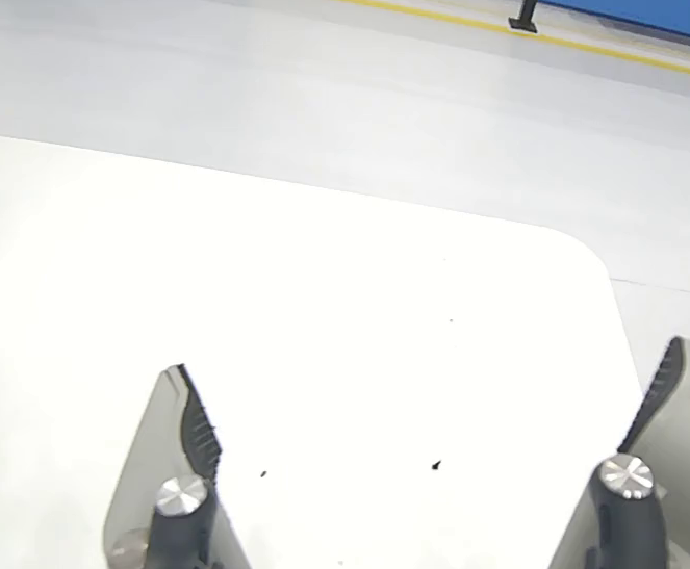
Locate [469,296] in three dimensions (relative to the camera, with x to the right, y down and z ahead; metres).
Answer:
(0.087, 0.009, 0.360)

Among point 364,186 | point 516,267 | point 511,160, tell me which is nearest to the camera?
point 516,267

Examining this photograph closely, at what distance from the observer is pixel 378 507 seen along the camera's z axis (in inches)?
9.65

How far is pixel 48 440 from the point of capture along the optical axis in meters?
0.267

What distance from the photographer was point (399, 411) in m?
0.288

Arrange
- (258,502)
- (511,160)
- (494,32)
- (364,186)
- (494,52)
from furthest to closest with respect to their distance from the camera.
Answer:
(494,32) > (494,52) > (511,160) > (364,186) > (258,502)

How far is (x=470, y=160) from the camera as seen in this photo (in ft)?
5.573

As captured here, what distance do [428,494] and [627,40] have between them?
308.4 cm

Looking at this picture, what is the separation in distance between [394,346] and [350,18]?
243.9 centimetres

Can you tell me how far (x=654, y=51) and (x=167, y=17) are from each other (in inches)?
93.00

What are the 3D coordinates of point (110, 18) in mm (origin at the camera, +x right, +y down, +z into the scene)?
(-939, -1057, 2238)

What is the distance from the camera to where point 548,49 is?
95.62 inches

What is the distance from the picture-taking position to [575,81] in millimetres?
2216

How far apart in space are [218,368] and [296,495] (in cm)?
9.4

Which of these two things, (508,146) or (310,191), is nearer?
(310,191)

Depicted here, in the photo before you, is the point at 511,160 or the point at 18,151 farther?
the point at 511,160

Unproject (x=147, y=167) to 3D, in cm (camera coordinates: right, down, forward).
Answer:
(-16.1, -9.2, 44.1)

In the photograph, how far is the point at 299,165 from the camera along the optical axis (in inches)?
62.89

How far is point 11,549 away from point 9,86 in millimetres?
1984

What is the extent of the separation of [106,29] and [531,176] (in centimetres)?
172.2

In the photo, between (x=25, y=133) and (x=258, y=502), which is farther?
(x=25, y=133)

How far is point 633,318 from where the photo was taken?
1.237 meters

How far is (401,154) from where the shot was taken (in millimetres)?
1682
